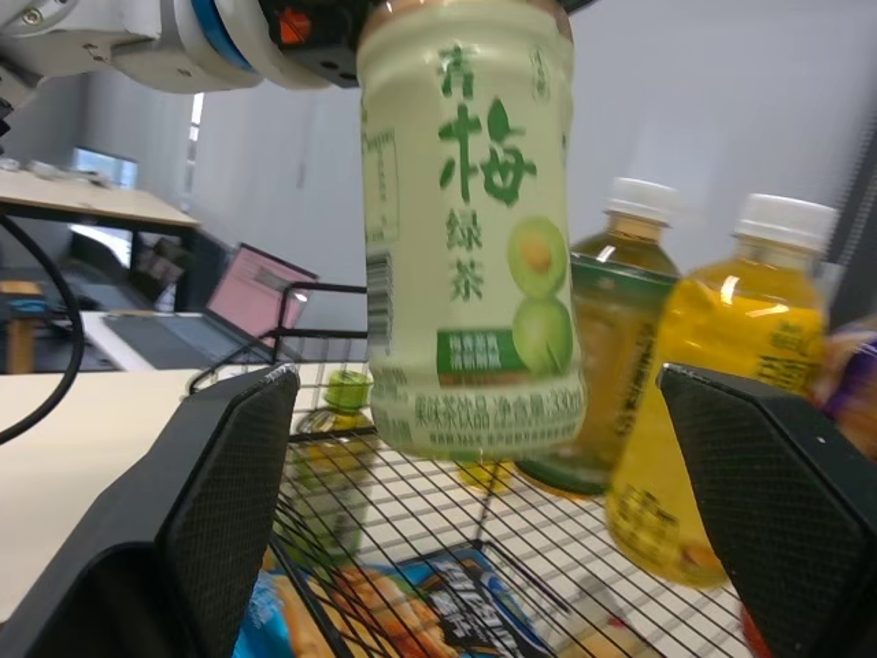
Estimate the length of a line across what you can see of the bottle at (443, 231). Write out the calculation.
Actual size ~ 5.0 cm
Endpoints: (366, 234), (566, 227)
Apparent size = sqrt((566 - 366)**2 + (234 - 227)**2) = 200 px
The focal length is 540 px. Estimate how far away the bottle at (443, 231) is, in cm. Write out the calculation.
Distance from the camera = focal length * actual size / apparent size = 540 * 5.0 / 200 = 13.5 cm
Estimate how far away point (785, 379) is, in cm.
18.2
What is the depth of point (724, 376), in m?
0.092
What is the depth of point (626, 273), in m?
0.230
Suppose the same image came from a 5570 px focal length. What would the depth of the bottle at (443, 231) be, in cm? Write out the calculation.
Distance from the camera = focal length * actual size / apparent size = 5570 * 5.0 / 200 = 139.2 cm
